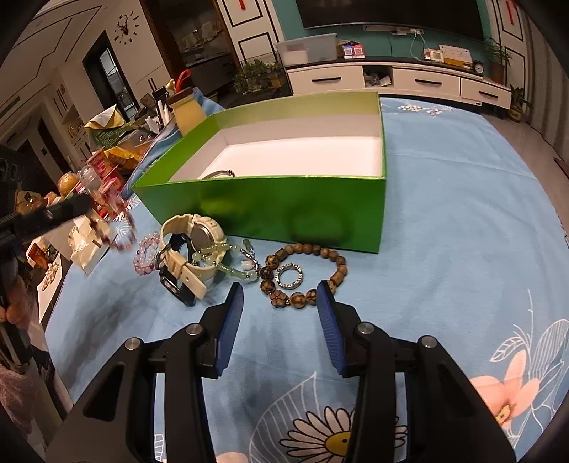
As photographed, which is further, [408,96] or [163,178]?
[408,96]

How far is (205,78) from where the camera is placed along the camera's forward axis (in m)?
2.50

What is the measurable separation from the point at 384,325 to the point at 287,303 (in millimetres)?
73

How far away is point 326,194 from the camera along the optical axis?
0.447 ft

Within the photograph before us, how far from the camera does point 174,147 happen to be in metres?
0.28

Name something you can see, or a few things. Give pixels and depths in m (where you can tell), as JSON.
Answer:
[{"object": "black band", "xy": [173, 284]}, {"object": "pale green bead bracelet", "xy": [227, 264]}, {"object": "pink crystal bracelet", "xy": [147, 253]}, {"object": "white watch", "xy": [199, 235], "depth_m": 0.192}, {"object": "brown wooden bead bracelet", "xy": [306, 273]}]

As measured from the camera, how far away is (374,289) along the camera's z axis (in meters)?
0.15

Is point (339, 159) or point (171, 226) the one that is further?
point (339, 159)

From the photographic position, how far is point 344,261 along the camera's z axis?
0.16 meters

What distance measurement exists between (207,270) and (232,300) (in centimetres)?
7.6

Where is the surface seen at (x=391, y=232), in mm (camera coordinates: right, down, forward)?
(96, 1, 175)

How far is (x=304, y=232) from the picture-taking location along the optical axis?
0.18 metres

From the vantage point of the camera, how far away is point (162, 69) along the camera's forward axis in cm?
176.8

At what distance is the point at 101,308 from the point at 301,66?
6.063 ft

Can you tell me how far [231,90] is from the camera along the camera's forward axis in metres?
2.96

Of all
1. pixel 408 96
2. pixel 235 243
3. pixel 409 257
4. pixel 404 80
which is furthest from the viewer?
pixel 408 96

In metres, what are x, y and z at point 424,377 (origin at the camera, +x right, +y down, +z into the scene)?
(0.045, 0.046, 0.046)

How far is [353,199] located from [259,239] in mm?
106
